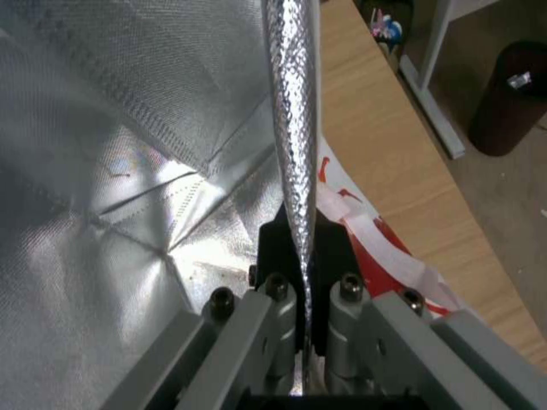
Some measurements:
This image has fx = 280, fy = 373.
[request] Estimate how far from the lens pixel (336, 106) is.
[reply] It's 43 cm away.
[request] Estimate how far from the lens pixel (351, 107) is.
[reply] It's 42 cm away.
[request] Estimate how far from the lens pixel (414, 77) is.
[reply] It's 130 cm away.
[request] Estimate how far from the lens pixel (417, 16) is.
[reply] It's 149 cm away.
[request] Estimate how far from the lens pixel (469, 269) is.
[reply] It's 31 cm away.
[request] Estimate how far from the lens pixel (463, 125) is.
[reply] It's 119 cm away.
